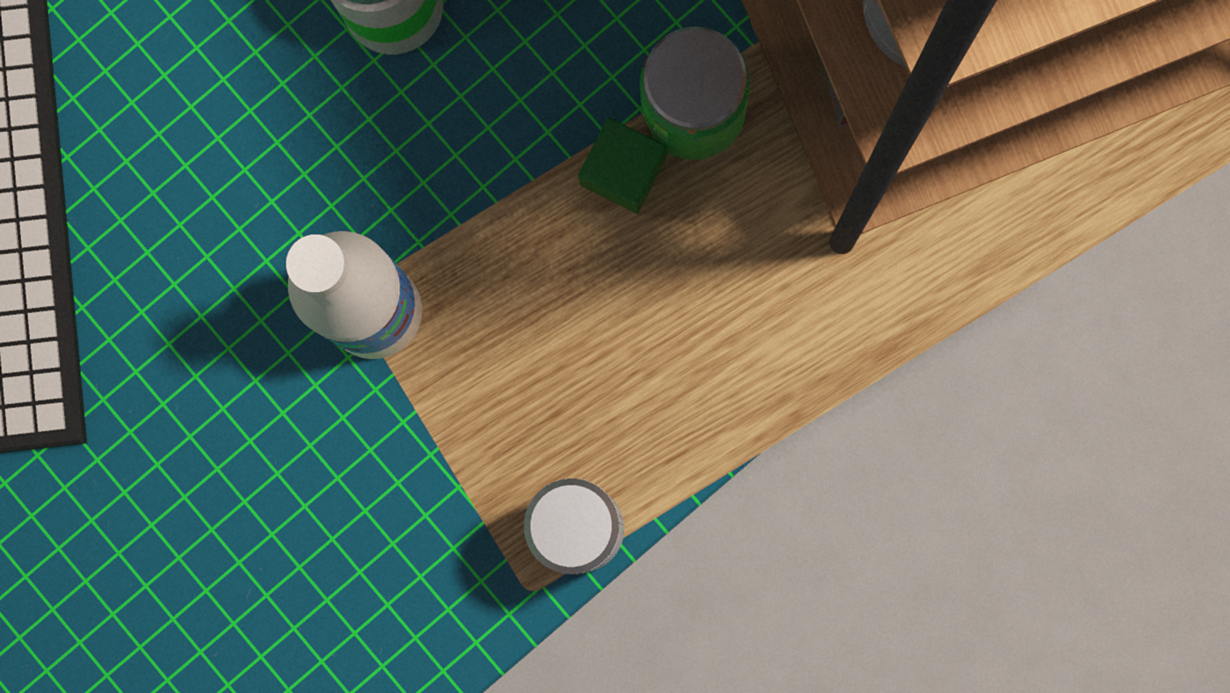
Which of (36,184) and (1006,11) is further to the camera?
(36,184)

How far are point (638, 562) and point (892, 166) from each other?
4.187 feet

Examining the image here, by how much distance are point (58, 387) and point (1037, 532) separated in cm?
121.1

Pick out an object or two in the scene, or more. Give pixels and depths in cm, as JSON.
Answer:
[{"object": "bottle", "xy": [353, 294], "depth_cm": 123.0}, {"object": "can", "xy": [573, 526], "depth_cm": 125.8}]

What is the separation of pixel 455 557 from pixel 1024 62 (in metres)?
0.467

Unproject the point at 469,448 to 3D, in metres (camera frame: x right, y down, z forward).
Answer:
(-0.089, 0.063, 1.398)

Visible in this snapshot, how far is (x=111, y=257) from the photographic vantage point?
1.415 m

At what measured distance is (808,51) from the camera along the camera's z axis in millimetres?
1408

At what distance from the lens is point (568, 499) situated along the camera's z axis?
1.260 meters

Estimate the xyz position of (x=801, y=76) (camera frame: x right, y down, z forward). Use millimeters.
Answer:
(116, -167, 1407)

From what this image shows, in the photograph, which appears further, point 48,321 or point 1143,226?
point 1143,226

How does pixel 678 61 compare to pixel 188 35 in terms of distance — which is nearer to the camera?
pixel 678 61

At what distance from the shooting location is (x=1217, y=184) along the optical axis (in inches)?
92.07

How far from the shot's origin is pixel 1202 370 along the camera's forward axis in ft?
7.617

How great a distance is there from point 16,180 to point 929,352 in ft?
3.812

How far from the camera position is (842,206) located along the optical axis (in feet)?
4.589

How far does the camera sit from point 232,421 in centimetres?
140.3

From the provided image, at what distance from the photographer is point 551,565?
1259mm
